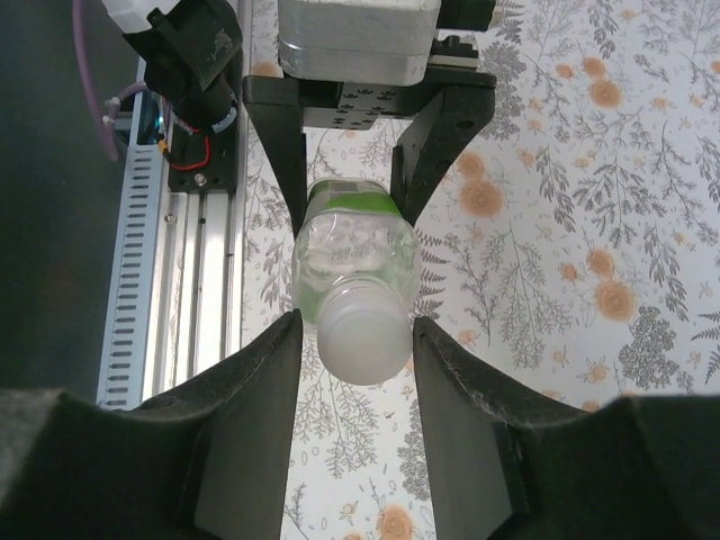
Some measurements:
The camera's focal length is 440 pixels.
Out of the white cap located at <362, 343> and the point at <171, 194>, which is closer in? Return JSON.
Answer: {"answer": "white cap located at <362, 343>"}
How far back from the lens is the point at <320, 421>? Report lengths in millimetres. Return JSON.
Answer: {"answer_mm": 405}
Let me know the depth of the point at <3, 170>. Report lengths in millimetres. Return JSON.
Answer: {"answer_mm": 468}
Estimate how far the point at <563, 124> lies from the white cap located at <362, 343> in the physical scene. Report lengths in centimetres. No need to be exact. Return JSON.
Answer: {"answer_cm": 48}
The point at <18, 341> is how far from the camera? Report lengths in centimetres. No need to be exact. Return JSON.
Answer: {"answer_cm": 42}
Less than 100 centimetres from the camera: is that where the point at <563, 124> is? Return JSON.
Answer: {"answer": true}
